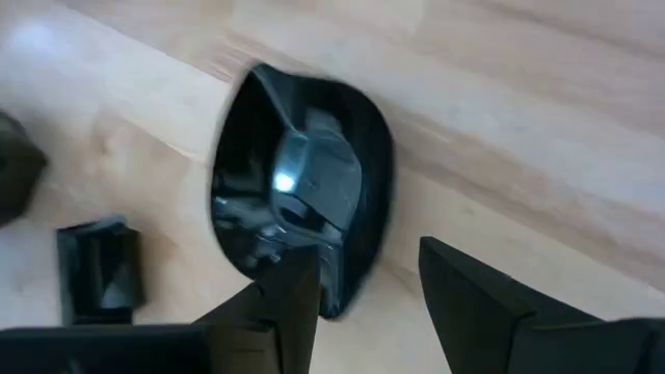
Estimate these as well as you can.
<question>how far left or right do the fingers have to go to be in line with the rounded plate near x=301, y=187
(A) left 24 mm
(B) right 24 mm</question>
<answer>(A) left 24 mm</answer>
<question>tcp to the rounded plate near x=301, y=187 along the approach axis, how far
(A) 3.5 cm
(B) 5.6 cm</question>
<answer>(A) 3.5 cm</answer>
